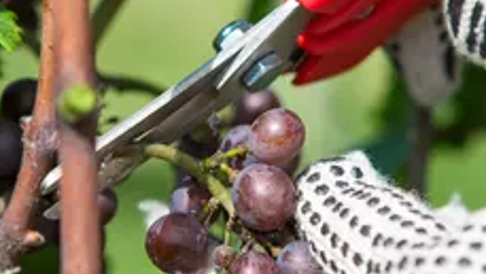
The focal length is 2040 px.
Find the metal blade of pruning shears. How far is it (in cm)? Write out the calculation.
Position in the image: (198, 94)
Opposite edges: (45, 204), (308, 13)
Apparent size = sqrt((308 - 45)^2 + (204 - 13)^2) = 325 px
Real size ≈ 9.1 cm
Distance from the camera = focal length * real size / apparent size = 2040 * 9.1 / 325 = 57.1 cm
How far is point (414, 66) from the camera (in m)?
0.67
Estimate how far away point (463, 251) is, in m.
0.50
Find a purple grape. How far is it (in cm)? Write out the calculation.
Position in the image: (264, 198)
Opposite edges: (245, 170), (283, 224)
Apparent size = sqrt((283 - 245)^2 + (224 - 170)^2) = 66 px
Real size ≈ 1.8 cm
Distance from the camera = focal length * real size / apparent size = 2040 * 1.8 / 66 = 55.6 cm
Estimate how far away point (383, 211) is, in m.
0.54
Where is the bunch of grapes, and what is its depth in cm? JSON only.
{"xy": [253, 219], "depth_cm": 55.1}
